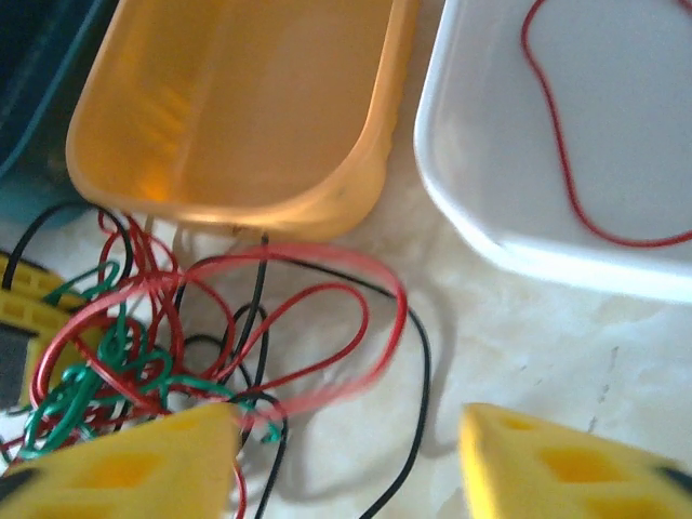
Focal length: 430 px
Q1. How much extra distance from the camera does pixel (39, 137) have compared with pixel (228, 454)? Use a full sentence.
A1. The range offset of pixel (39, 137) beyond pixel (228, 454) is 133 millimetres.

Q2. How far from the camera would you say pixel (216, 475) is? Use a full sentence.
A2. The camera depth at pixel (216, 475) is 84 millimetres.

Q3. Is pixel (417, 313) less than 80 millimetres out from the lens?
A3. No.

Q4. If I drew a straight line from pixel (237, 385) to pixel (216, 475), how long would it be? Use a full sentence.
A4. Measured point to point, pixel (237, 385) and pixel (216, 475) are 138 millimetres apart.

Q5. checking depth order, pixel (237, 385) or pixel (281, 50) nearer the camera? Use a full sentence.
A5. The nearer to the camera, of pixel (237, 385) and pixel (281, 50), is pixel (237, 385).

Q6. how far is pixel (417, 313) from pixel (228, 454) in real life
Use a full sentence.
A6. A string stretched from pixel (228, 454) to pixel (417, 313) would measure 128 millimetres.

